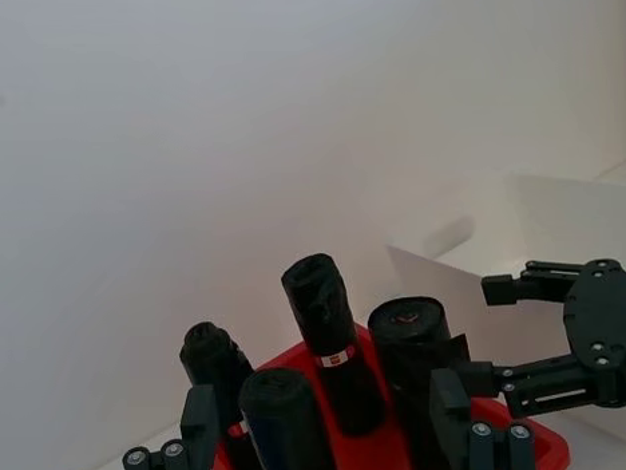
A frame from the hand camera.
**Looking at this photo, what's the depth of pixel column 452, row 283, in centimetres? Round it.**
46

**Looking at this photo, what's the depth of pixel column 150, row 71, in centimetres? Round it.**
46

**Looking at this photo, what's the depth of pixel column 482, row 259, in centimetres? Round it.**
62

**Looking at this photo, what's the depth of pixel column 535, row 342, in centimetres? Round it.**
41

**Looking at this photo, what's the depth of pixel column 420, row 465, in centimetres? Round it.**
34

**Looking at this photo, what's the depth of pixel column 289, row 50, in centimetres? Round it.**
52

